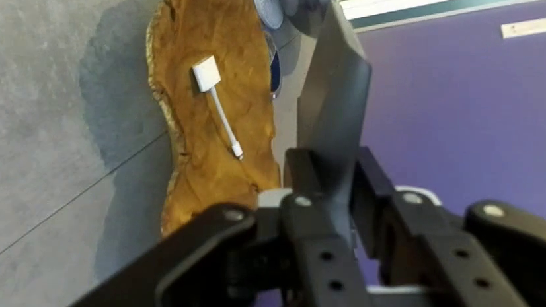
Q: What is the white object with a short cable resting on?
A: It is resting on a brown wooden slab.
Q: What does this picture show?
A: A view past a black robotic gripper shows a white adapter on a brown wooden slab with a wavy edge, with a grey tiled surface on one side and a purple surface on the other.
Q: Which object, the adapter at (206, 74) or the point at (7, 149), has more distance to the camera?
A: the adapter at (206, 74)
